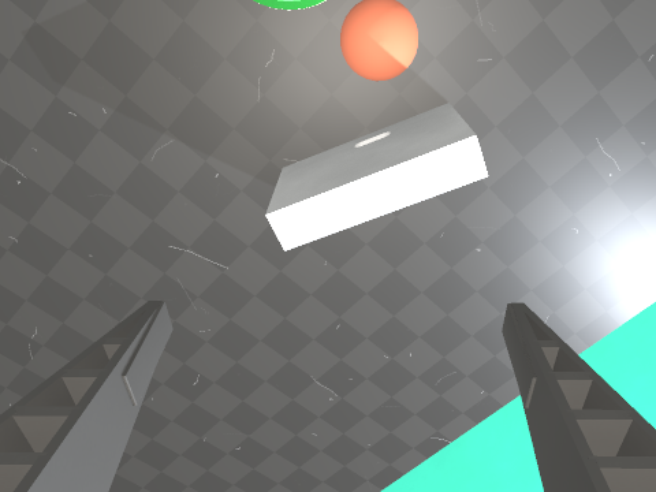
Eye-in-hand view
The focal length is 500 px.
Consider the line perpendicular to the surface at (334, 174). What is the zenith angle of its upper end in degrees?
90 degrees
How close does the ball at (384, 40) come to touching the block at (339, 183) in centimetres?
3.1 cm
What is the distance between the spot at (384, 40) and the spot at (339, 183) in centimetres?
7.6 cm
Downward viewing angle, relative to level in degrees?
63 degrees
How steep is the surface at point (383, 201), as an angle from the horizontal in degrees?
0 degrees
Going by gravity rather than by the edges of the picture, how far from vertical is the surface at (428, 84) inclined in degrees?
90 degrees
